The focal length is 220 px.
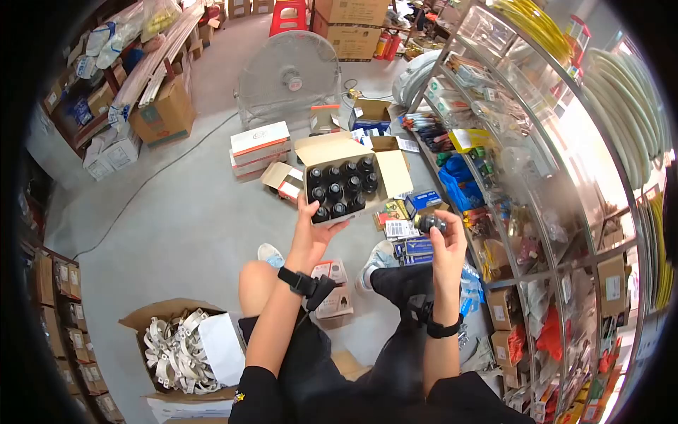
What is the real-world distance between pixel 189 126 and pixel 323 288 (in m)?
1.325

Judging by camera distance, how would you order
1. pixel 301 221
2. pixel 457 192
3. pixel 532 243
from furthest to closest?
pixel 457 192 > pixel 532 243 > pixel 301 221

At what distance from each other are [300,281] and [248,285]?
135mm

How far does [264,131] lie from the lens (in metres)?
0.895

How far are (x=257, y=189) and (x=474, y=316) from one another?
131.9 centimetres

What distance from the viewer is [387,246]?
985 mm

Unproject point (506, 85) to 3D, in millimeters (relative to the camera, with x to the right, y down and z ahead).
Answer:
(597, -491, 545)

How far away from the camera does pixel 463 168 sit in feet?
3.324

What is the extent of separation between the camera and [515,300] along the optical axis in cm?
84.0

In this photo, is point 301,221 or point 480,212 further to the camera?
point 480,212

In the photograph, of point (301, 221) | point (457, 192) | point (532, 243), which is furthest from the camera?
point (457, 192)

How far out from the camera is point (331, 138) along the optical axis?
17.68 inches

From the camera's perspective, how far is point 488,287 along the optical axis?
91.5 centimetres

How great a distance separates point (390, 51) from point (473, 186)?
1.403 metres

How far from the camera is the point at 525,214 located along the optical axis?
28.33 inches

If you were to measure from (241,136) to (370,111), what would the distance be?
69.2 centimetres

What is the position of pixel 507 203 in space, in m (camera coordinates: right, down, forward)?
(0.724, -0.055, 0.795)

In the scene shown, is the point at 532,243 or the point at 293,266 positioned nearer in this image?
the point at 293,266

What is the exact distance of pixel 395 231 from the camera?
102.3 centimetres

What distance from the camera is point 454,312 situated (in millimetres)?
295

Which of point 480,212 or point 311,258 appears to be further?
point 480,212

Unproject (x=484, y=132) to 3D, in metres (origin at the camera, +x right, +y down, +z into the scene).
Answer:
(0.727, -0.439, 0.931)

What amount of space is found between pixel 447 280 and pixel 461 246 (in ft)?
0.180
